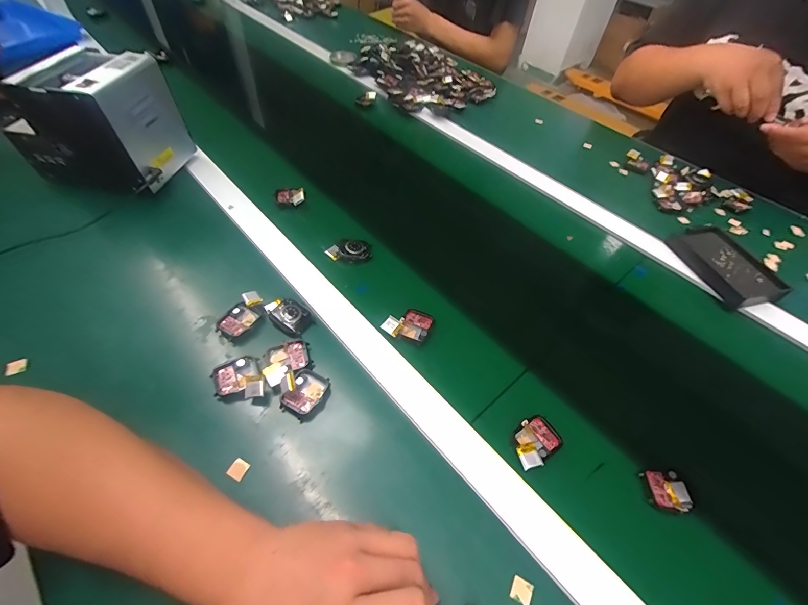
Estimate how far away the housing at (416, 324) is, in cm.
43.0
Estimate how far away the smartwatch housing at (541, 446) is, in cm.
35.4
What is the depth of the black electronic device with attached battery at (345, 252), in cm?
49.4
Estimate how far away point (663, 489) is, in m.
0.336
